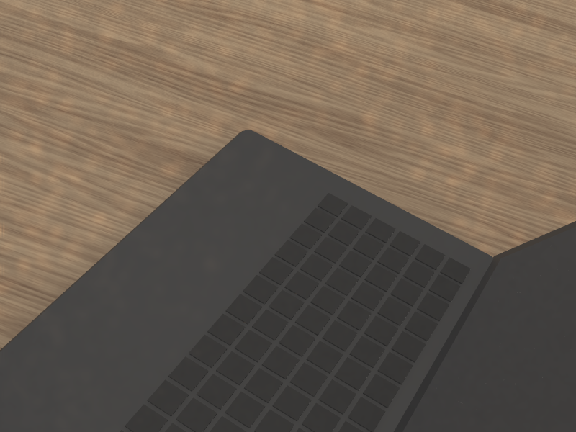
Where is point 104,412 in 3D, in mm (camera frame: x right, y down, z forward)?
(-98, 104, 434)

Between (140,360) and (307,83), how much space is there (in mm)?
310

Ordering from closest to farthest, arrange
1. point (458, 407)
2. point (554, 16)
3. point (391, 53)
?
1. point (458, 407)
2. point (391, 53)
3. point (554, 16)

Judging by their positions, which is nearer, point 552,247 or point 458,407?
point 458,407

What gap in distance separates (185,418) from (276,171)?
0.682ft

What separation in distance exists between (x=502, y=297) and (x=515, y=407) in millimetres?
122

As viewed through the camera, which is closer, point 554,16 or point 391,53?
point 391,53

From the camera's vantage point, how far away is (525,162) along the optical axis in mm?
656

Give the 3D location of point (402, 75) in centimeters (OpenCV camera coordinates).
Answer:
(9.9, -12.3, 71.2)

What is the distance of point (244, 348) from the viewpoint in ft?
1.557

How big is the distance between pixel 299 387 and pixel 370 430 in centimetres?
4.6

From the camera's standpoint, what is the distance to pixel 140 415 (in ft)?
1.427

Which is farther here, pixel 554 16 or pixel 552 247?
pixel 554 16

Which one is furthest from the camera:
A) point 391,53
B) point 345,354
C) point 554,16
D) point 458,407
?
point 554,16

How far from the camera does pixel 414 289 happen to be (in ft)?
1.729

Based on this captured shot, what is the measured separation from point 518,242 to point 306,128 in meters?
0.182

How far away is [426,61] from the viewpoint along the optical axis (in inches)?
28.85

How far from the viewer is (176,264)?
51.1 cm

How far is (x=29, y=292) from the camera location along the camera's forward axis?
493mm

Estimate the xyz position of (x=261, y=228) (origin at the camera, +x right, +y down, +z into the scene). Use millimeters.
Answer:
(-17, 8, 544)

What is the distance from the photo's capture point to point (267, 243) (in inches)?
21.09

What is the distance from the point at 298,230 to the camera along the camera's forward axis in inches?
21.52

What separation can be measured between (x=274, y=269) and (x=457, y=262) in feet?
0.414
